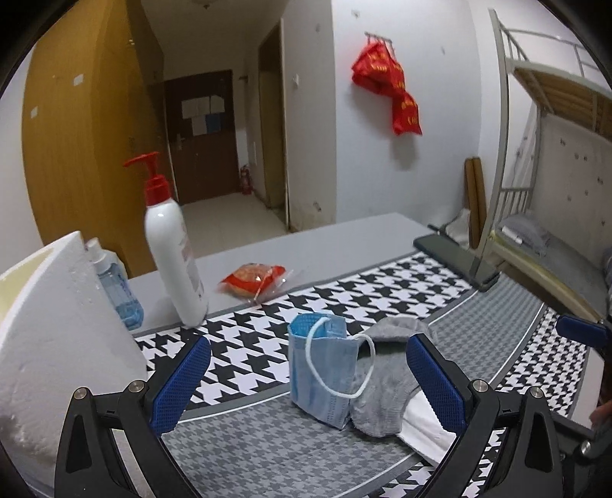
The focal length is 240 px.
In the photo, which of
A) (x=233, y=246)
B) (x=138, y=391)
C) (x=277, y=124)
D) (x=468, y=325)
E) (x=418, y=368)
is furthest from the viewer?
(x=277, y=124)

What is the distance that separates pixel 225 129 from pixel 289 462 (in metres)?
3.801

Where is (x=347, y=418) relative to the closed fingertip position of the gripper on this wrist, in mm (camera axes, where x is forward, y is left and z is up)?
(26, -31, -85)

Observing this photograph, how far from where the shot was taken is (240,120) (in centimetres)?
297.9

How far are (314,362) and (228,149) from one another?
3.745 meters

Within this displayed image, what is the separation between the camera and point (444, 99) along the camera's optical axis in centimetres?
120.6

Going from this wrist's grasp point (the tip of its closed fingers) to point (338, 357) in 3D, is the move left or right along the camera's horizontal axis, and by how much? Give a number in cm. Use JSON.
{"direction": "right", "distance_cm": 1.9}

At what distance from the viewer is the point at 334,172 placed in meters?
1.246

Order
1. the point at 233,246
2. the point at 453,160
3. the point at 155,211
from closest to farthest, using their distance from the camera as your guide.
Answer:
1. the point at 155,211
2. the point at 453,160
3. the point at 233,246

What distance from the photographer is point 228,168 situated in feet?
10.837

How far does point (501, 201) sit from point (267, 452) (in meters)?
1.646

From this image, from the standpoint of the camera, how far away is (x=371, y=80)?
3.028 feet

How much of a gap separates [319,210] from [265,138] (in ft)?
4.685

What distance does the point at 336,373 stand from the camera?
0.447 feet

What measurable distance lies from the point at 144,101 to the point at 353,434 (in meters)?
2.725

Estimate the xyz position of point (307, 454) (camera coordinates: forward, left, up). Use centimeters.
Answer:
(14.0, 0.0, -14.5)

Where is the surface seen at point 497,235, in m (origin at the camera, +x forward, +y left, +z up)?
(1.034, -1.098, 0.183)

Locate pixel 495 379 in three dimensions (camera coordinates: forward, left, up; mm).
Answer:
(168, -199, -119)

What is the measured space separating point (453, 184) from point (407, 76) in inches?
40.25

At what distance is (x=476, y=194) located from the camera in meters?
1.719

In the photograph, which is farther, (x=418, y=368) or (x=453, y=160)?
(x=453, y=160)

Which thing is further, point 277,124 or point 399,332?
point 277,124

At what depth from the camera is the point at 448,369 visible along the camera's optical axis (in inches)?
2.96

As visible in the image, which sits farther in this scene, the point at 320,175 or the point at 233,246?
the point at 233,246

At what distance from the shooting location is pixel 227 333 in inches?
9.84

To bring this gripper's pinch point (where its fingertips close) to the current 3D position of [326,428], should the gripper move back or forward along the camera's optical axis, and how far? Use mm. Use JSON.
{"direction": "forward", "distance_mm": 28}

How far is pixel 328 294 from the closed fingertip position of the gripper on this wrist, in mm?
174
